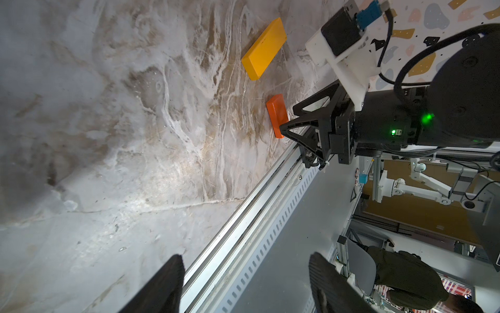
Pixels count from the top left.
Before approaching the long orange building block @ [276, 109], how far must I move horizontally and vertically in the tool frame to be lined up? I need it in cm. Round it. right by 5 cm, then up by 3 cm
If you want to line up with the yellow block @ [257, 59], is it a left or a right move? right
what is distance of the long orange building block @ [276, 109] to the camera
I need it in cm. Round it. 27 cm
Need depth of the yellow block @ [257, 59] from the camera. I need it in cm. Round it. 23 cm
